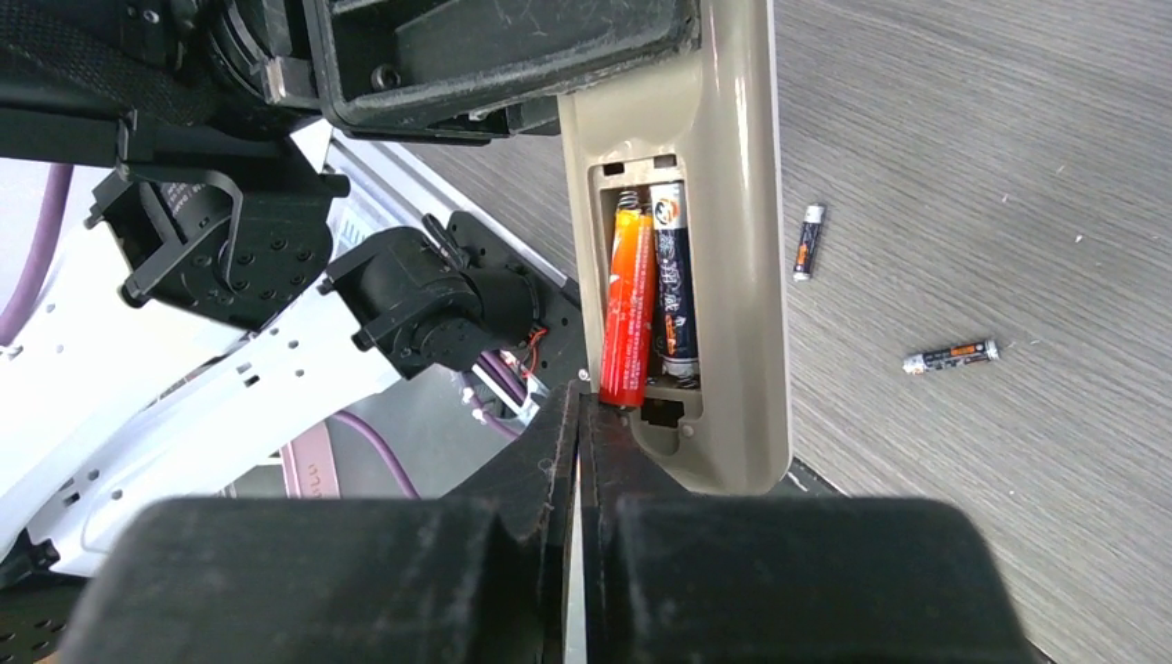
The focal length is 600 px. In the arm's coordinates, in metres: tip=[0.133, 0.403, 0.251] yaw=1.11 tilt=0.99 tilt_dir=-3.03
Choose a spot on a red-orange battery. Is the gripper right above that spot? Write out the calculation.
Red-orange battery: at (632, 255)
Spot straight below the gripper: (850, 334)
Offset right in the image: about 0.019 m, ignoring height (the point only appears left of the landing spot because of the viewpoint)
Offset up in the image: about 0.036 m
Image right, in the arm's axes = (cos(yaw), sin(yaw)) = (cos(1.11), sin(1.11)) = (0.445, 0.896)
Image up, in the arm's axes = (-sin(yaw), cos(yaw)) = (-0.896, 0.445)
Move = offset right * image right + offset up * image up = 0.019 * (0.445, 0.896) + 0.036 * (-0.896, 0.445) = (-0.024, 0.033) m
New position = tip + move = (0.133, 0.403) + (-0.024, 0.033) = (0.109, 0.436) m
Distance to move = sqrt((-0.024)^2 + 0.033^2) = 0.041 m
Lined up (within 0.02 m)? 0.041 >= 0.02, so no
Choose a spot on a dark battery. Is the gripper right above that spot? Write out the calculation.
Dark battery: at (979, 352)
Spot straight below the gripper: (850, 334)
Offset right in the image: about 0.061 m
Offset up in the image: about -0.004 m
Image right, in the arm's axes = (cos(yaw), sin(yaw)) = (cos(1.11), sin(1.11)) = (0.445, 0.896)
Image up, in the arm's axes = (-sin(yaw), cos(yaw)) = (-0.896, 0.445)
Move = offset right * image right + offset up * image up = 0.061 * (0.445, 0.896) + (-0.004) * (-0.896, 0.445) = (0.031, 0.053) m
New position = tip + move = (0.133, 0.403) + (0.031, 0.053) = (0.164, 0.456) m
Distance to move = sqrt(0.031^2 + 0.053^2) = 0.061 m
Lined up (within 0.02 m)? 0.061 >= 0.02, so no
